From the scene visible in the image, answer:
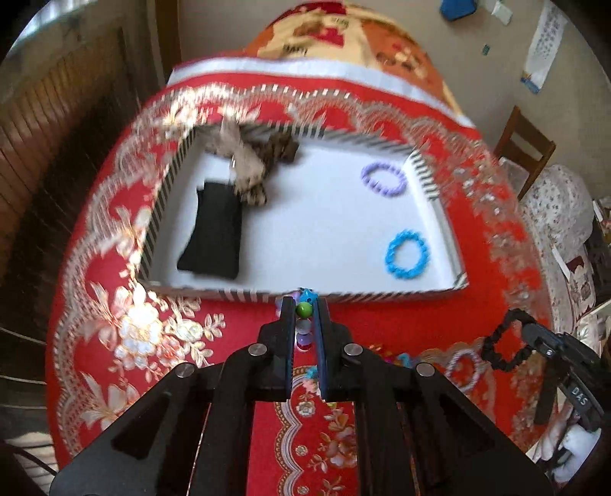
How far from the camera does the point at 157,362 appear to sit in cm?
17.0

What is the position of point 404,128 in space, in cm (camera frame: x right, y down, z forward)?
(19.3, -23.0, 37.2)

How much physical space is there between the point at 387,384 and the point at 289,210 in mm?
220

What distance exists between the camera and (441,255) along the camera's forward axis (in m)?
0.254

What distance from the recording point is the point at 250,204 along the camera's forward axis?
0.840 ft

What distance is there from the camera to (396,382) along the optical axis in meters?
0.068

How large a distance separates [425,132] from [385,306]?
363 millimetres

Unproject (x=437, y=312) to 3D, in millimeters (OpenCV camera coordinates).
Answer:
(154, 71, 231)

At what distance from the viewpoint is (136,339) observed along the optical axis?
0.572ft

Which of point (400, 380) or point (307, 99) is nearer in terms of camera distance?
point (400, 380)

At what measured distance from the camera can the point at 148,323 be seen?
0.184 meters

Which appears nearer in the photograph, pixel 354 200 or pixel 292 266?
pixel 292 266

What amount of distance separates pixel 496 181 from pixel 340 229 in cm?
43.8

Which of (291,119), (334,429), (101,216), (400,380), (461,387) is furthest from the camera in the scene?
(291,119)

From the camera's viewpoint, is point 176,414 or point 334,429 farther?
point 334,429

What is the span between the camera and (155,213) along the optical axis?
0.199m

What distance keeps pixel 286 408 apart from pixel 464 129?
0.640m

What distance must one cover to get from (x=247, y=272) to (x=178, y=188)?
133 mm

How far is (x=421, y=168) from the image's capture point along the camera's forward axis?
296mm

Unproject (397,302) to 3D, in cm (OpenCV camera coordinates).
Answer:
(10.0, 5.5, 22.9)

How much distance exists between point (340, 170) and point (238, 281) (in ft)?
0.637

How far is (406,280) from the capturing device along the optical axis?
0.241 metres

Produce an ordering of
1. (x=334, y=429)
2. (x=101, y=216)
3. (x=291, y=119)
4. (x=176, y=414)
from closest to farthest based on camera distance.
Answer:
(x=176, y=414) < (x=334, y=429) < (x=101, y=216) < (x=291, y=119)
